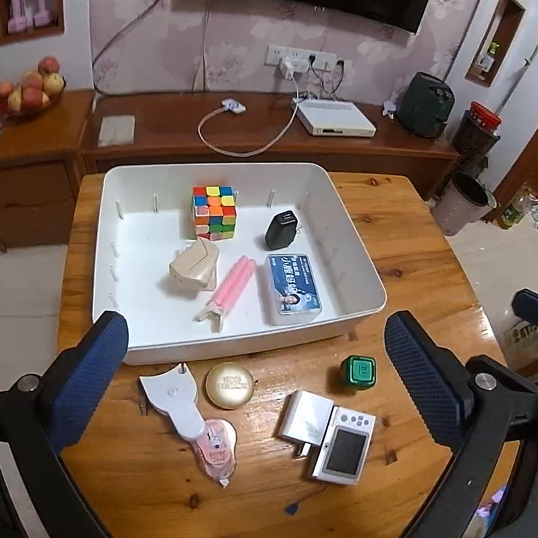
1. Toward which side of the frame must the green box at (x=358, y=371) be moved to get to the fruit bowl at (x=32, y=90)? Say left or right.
Left.
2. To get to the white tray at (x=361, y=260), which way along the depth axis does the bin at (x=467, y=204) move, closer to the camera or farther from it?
Closer.
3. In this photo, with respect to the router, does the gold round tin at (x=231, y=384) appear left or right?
Left.
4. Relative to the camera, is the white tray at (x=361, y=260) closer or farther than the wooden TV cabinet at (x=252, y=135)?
Closer.
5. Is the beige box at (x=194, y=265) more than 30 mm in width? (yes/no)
Yes.
